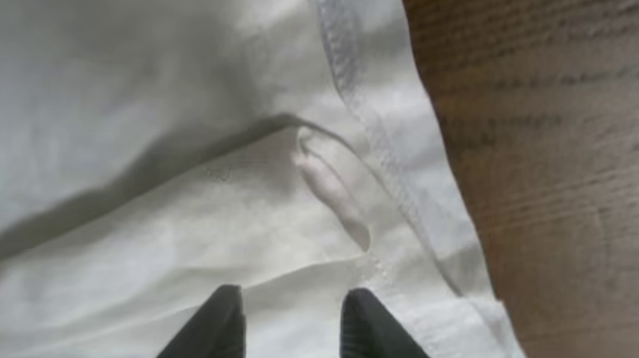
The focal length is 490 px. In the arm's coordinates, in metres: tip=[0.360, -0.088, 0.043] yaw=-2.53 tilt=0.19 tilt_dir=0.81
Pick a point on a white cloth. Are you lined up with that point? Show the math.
White cloth: at (90, 20)
Going straight down, the gripper lands at: (325, 177)
Gap right in the picture ≈ -0.066 m
Gap up in the picture ≈ 0.042 m
Picture right, in the arm's axes = (cos(yaw), sin(yaw)) = (cos(-2.53), sin(-2.53)) = (-0.819, -0.574)
Picture up, in the arm's axes = (-sin(yaw), cos(yaw)) = (0.574, -0.819)
Move = gap right · picture right + gap up · picture up = -0.066 · (-0.819, -0.574) + 0.042 · (0.574, -0.819) = (0.078, 0.003) m
Goal = tip + move = (0.360, -0.088) + (0.078, 0.003) = (0.438, -0.085) m
Length of the move = √(0.078² + 0.003²) = 0.078 m
Lined up (within 0.02 m)? 0.078 ≥ 0.02, so no
